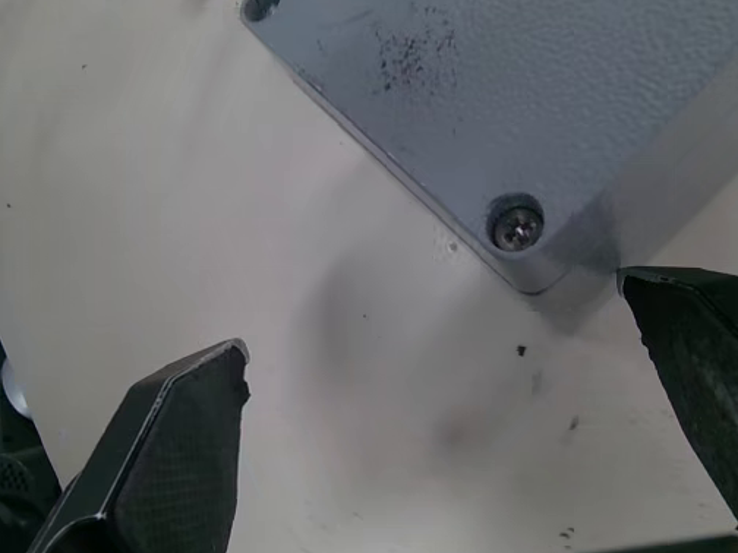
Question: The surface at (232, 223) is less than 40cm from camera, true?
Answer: yep

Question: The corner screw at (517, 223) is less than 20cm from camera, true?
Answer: yep

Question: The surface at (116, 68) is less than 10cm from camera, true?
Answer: nope

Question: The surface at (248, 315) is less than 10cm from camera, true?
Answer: nope

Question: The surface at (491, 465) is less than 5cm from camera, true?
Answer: nope

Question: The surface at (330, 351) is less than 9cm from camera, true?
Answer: nope

